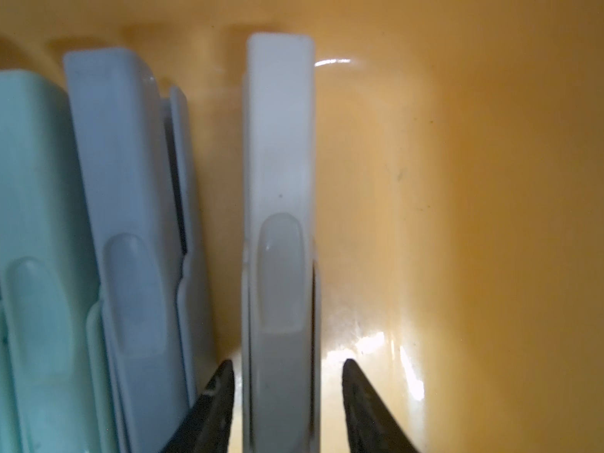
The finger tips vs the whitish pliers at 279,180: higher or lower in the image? lower
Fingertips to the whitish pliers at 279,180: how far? around 6.7 centimetres
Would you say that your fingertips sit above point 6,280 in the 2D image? no
